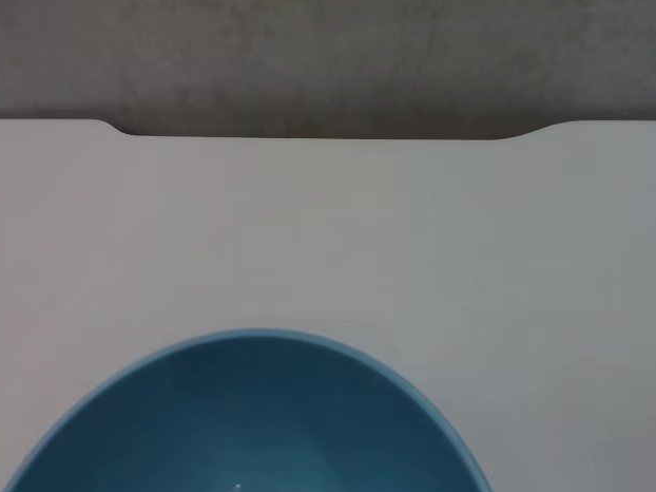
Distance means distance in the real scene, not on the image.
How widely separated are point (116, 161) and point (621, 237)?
0.396 meters

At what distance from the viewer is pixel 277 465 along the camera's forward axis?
0.972ft

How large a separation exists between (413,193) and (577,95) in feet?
0.475

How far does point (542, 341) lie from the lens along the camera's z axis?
0.336 meters

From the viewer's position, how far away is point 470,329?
34.9 cm

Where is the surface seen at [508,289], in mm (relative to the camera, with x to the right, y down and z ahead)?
(103, 25, 366)

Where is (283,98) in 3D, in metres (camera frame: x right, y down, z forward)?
(-0.037, -0.123, 0.533)

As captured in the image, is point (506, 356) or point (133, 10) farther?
point (133, 10)

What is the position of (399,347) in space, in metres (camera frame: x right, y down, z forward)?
(0.039, 0.056, 0.348)

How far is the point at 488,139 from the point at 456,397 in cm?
25.6

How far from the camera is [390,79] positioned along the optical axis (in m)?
0.495

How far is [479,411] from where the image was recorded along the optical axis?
1.021ft

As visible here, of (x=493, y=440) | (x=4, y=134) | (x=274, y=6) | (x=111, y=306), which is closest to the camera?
(x=493, y=440)

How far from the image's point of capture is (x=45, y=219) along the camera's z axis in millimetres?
500

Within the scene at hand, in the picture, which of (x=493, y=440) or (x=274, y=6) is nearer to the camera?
(x=493, y=440)

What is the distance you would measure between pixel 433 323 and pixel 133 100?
373 mm

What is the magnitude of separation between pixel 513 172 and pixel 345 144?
5.26 inches

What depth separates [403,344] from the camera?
34.9 cm

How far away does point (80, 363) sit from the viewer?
38.0 cm

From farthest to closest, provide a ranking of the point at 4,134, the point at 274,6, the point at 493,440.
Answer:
the point at 4,134, the point at 274,6, the point at 493,440

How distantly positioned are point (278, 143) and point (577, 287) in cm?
26.7

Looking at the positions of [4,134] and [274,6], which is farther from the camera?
[4,134]

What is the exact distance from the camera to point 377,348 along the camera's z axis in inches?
13.77
